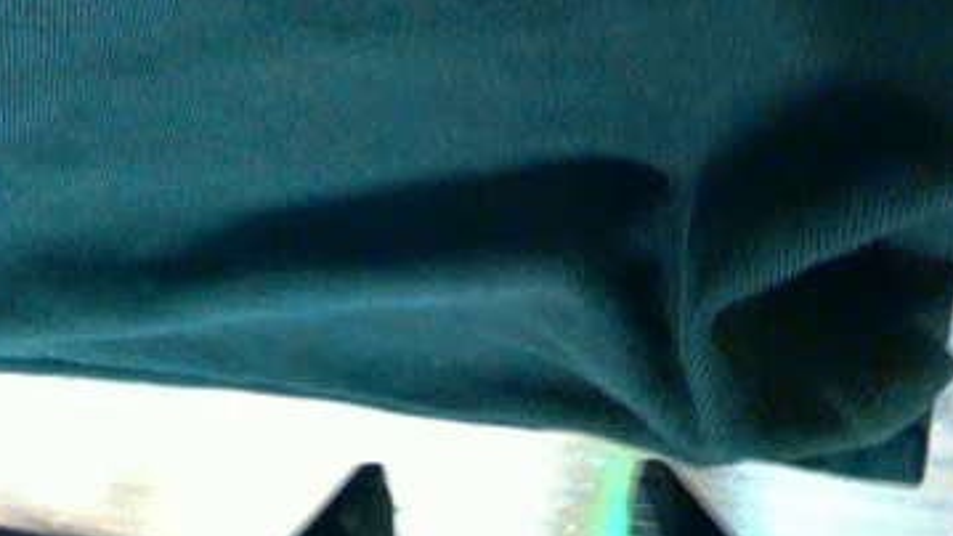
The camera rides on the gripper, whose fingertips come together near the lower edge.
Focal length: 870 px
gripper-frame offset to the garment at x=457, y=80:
1 cm left, 3 cm up, 6 cm forward
